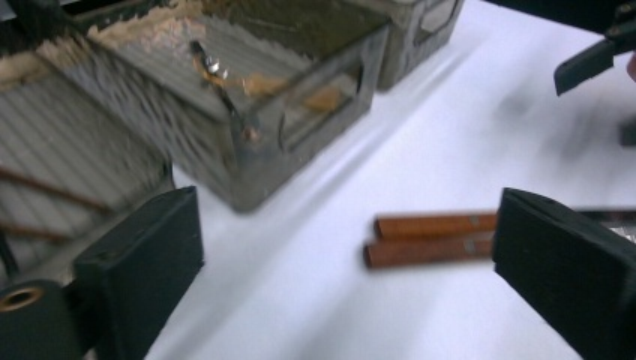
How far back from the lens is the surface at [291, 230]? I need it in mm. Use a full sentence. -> The surface at [291, 230] sits 199 mm from the camera.
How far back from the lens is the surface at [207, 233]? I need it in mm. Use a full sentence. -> The surface at [207, 233] sits 194 mm from the camera.
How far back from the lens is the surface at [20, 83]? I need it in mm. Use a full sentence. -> The surface at [20, 83] sits 270 mm from the camera.
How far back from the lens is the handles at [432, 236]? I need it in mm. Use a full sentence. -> The handles at [432, 236] sits 193 mm from the camera.
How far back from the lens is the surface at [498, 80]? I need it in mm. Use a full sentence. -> The surface at [498, 80] sits 324 mm from the camera.
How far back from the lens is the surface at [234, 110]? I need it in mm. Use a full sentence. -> The surface at [234, 110] sits 267 mm from the camera.
